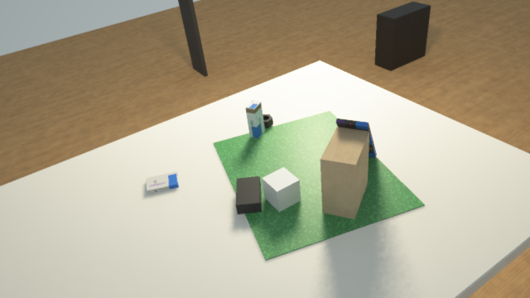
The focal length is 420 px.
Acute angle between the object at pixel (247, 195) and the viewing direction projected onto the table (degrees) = 2
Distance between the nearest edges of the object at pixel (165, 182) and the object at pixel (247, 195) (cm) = 11.6
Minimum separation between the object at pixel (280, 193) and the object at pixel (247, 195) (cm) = 0.6
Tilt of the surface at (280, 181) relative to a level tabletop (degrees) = 0
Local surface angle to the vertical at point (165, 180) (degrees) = 90
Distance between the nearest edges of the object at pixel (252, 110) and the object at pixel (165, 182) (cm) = 17.8
